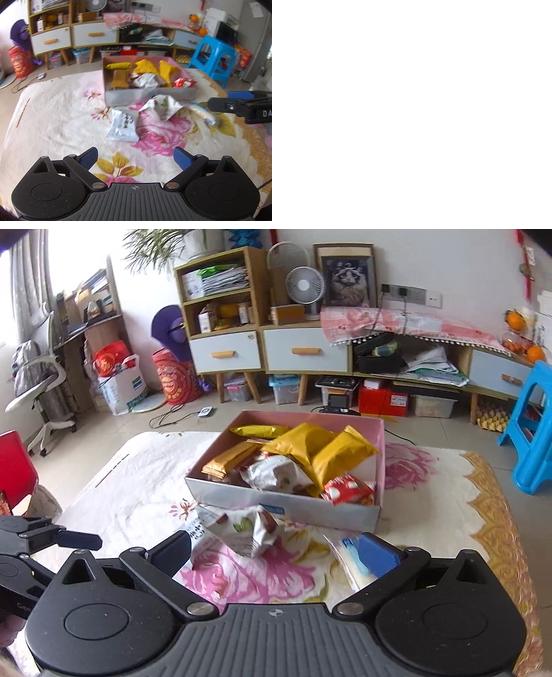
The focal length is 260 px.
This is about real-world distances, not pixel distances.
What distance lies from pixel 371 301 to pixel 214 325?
0.779 meters

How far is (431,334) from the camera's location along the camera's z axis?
0.782 m

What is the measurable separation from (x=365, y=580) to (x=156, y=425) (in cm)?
137.4

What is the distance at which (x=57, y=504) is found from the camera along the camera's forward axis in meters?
0.449

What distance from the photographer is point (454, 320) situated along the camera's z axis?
77.1 centimetres

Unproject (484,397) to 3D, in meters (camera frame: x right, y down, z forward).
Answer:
(1.024, -0.372, 0.918)

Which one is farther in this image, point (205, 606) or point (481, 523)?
point (481, 523)

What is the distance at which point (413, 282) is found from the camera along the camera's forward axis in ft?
2.737

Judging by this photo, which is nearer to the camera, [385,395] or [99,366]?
[385,395]

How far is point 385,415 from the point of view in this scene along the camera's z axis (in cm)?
107.8

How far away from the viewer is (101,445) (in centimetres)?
127.5

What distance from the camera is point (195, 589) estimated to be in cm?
25.4

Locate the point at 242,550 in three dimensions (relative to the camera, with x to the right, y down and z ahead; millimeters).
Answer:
(-37, 83, 261)

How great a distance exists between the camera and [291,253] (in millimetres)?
881

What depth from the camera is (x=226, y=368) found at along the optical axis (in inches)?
45.67

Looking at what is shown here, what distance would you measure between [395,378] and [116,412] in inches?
69.57

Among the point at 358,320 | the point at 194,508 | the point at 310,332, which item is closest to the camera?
the point at 194,508

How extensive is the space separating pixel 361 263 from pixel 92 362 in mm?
1788

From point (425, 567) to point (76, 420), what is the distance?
2.469 metres

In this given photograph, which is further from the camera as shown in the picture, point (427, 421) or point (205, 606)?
point (427, 421)

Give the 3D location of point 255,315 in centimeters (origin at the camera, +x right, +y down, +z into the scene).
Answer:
(-9.3, -68.3, 96.4)

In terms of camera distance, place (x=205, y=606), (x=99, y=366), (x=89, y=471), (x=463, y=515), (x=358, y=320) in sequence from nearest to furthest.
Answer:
(x=205, y=606) < (x=463, y=515) < (x=358, y=320) < (x=89, y=471) < (x=99, y=366)

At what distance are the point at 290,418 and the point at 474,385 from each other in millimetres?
959
